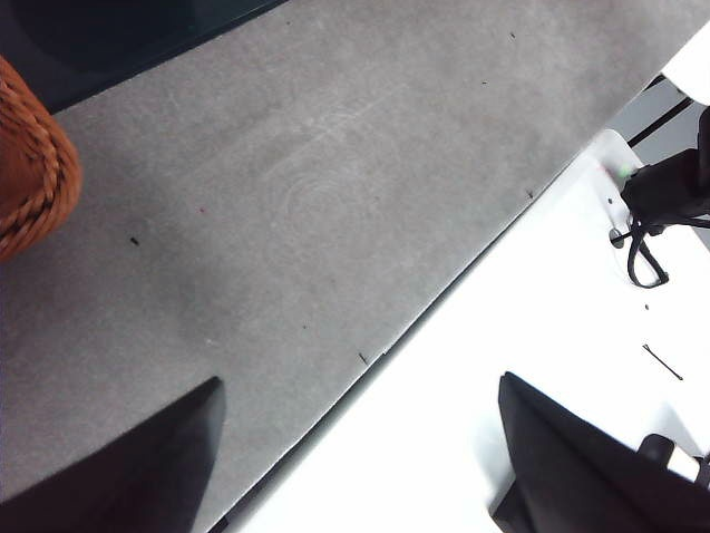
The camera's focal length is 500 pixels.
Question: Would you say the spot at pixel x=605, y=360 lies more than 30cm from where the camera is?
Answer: Yes

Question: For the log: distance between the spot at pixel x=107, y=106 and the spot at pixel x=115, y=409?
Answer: It's about 17.6cm.

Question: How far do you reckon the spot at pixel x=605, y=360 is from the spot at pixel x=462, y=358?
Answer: The distance is about 15.0cm.

